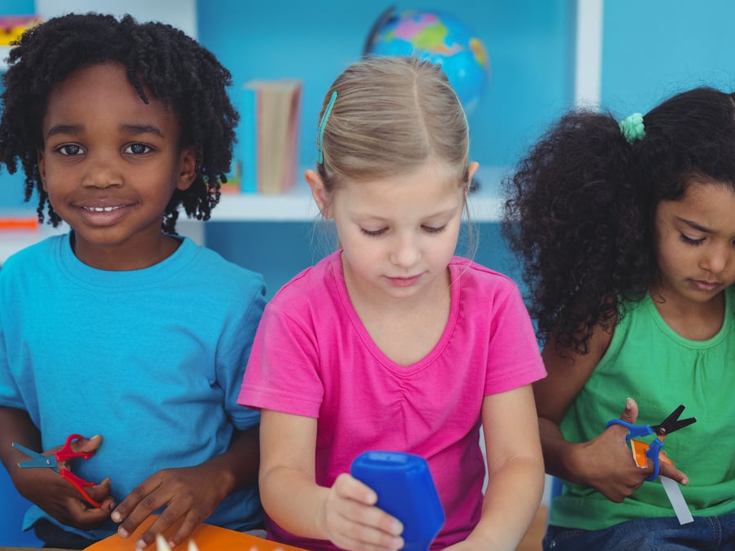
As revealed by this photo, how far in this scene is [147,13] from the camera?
1.93 meters

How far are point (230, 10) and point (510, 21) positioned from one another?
66cm

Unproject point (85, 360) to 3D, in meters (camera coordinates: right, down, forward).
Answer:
(-0.33, 0.10, 1.07)

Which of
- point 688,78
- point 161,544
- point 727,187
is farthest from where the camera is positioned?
point 688,78

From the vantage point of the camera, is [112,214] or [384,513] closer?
[384,513]

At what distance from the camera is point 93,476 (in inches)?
41.7

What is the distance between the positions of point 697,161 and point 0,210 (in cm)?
164

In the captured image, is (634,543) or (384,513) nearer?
(384,513)

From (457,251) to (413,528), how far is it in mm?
1440

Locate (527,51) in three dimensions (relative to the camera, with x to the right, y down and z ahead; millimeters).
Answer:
(378, -530, 2109)

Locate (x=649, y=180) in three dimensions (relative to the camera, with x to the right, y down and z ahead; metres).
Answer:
(0.35, -0.12, 1.10)

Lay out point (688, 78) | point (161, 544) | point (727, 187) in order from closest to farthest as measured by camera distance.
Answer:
point (161, 544), point (727, 187), point (688, 78)

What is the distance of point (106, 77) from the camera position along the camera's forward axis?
1.06 meters

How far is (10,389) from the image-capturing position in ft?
3.64

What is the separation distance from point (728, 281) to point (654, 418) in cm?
20

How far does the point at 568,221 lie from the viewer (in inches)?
44.8

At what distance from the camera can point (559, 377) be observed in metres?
1.15

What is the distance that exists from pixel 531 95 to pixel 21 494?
1497mm

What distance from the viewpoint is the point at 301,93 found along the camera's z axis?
6.59ft

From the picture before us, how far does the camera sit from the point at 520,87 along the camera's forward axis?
6.98 feet

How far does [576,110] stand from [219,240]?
47.7 inches

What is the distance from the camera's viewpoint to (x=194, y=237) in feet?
6.60

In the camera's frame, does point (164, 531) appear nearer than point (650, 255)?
Yes
